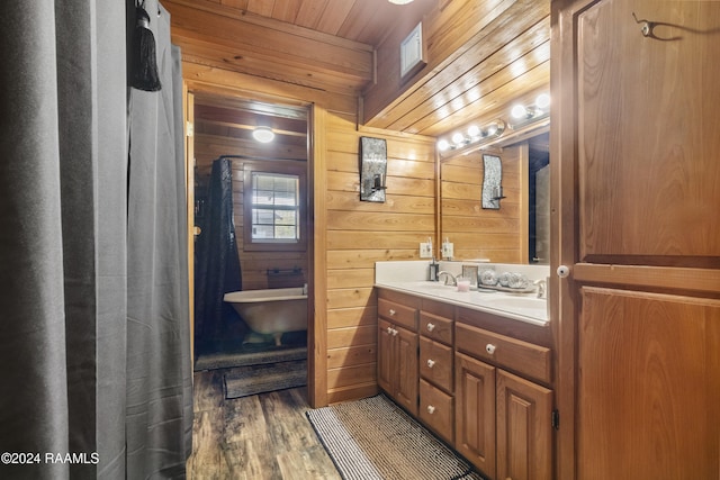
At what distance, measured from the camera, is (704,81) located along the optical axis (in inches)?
28.4

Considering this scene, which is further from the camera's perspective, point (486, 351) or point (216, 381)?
point (216, 381)

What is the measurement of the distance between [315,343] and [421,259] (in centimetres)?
101

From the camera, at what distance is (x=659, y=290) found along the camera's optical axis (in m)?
0.81

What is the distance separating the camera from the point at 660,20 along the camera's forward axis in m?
0.79

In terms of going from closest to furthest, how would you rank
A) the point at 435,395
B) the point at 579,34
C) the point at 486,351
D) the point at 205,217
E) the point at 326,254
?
1. the point at 579,34
2. the point at 486,351
3. the point at 435,395
4. the point at 326,254
5. the point at 205,217

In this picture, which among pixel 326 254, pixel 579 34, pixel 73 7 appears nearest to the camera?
pixel 73 7

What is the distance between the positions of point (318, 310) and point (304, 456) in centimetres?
82

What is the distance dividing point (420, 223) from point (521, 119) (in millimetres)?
964

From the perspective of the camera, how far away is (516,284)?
1812 mm

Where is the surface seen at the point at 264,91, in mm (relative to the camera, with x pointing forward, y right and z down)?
(2021, -607, -948)

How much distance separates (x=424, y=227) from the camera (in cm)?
249

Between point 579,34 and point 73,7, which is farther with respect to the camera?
point 579,34

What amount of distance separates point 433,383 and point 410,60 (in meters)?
1.74

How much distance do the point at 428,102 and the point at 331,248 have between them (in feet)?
3.66

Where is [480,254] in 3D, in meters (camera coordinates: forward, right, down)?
(2.21, 0.84, 0.10)

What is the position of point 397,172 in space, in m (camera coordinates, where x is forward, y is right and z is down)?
(2.40, 0.29, -0.51)

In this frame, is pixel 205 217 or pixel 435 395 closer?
pixel 435 395

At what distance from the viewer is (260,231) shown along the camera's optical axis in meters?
4.01

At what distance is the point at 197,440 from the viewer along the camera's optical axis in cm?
176

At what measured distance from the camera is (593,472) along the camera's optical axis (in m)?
0.96

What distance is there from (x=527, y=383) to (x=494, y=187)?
136 centimetres

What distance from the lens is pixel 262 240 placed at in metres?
3.98
